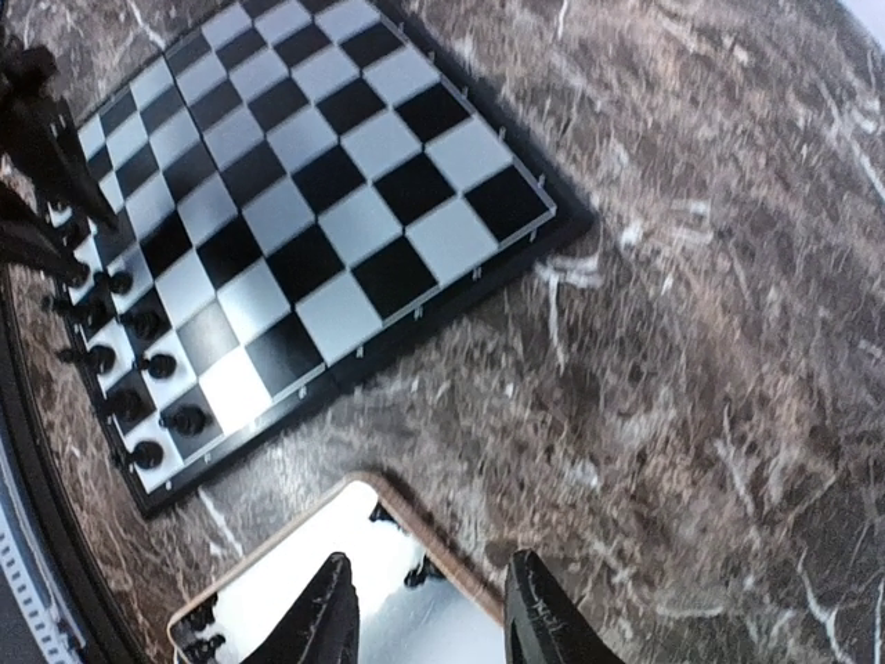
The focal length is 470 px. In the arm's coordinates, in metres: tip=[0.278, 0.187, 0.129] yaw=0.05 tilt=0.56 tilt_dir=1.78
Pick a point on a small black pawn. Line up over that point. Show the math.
Small black pawn: pixel (161, 365)
Where the gripper would land: (459, 472)
Gap right in the picture ≈ -0.151 m
Gap up in the picture ≈ 0.050 m
Picture right, in the arm's axes = (cos(yaw), sin(yaw)) = (cos(0.05), sin(0.05)) = (0.999, 0.050)
Picture up, in the arm's axes = (-sin(yaw), cos(yaw)) = (-0.050, 0.999)
Move = gap right × picture right + gap up × picture up = -0.151 × (0.999, 0.050) + 0.050 × (-0.050, 0.999) = (-0.153, 0.042) m
Goal = tip + move = (0.278, 0.187) + (-0.153, 0.042) = (0.125, 0.229) m
Distance to move = √((-0.153)² + 0.042²) = 0.159 m
Lined up before the move (within 0.02 m)? 0.159 ≥ 0.02, so no
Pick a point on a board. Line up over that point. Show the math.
Board: pixel (321, 192)
Where the gripper would land: (459, 472)
Gap right in the picture ≈ -0.065 m
Gap up in the picture ≈ 0.136 m
Picture right, in the arm's axes = (cos(yaw), sin(yaw)) = (cos(0.05), sin(0.05)) = (0.999, 0.050)
Picture up, in the arm's axes = (-sin(yaw), cos(yaw)) = (-0.050, 0.999)
Move = gap right × picture right + gap up × picture up = -0.065 × (0.999, 0.050) + 0.136 × (-0.050, 0.999) = (-0.072, 0.133) m
Goal = tip + move = (0.278, 0.187) + (-0.072, 0.133) = (0.206, 0.320) m
Distance to move = √((-0.072)² + 0.133²) = 0.151 m
Lined up before the move (within 0.02 m)? 0.151 ≥ 0.02, so no
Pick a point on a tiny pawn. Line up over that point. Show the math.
Tiny pawn: pixel (100, 358)
Where the gripper would land: (459, 472)
Gap right in the picture ≈ -0.197 m
Gap up in the picture ≈ 0.053 m
Picture right, in the arm's axes = (cos(yaw), sin(yaw)) = (cos(0.05), sin(0.05)) = (0.999, 0.050)
Picture up, in the arm's axes = (-sin(yaw), cos(yaw)) = (-0.050, 0.999)
Move = gap right × picture right + gap up × picture up = -0.197 × (0.999, 0.050) + 0.053 × (-0.050, 0.999) = (-0.199, 0.043) m
Goal = tip + move = (0.278, 0.187) + (-0.199, 0.043) = (0.079, 0.230) m
Distance to move = √((-0.199)² + 0.043²) = 0.204 m
Lined up before the move (within 0.02 m)? 0.204 ≥ 0.02, so no
